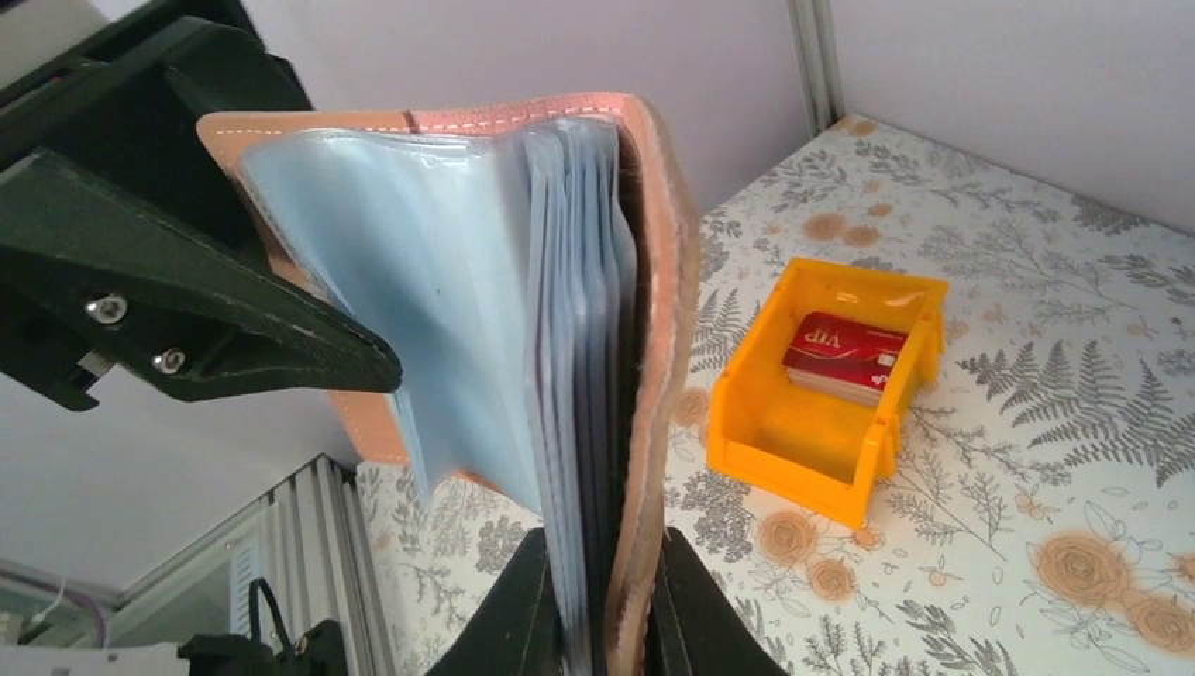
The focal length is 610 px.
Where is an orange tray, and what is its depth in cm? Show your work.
Position in the image: (802, 442)
Edges: (777, 493), (872, 270)
Size in pixels = sqrt((872 - 777)^2 + (493 - 270)^2) = 242 px
True size ≈ 18.2 cm
Distance = focal length * true size / size in pixels = 610 * 18.2 / 242 = 45.9 cm
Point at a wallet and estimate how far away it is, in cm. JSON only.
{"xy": [309, 162], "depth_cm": 11.7}
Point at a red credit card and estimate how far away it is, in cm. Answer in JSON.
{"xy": [844, 351], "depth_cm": 47.5}
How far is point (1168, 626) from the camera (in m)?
0.33
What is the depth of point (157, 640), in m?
0.63
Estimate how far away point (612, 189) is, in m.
0.08
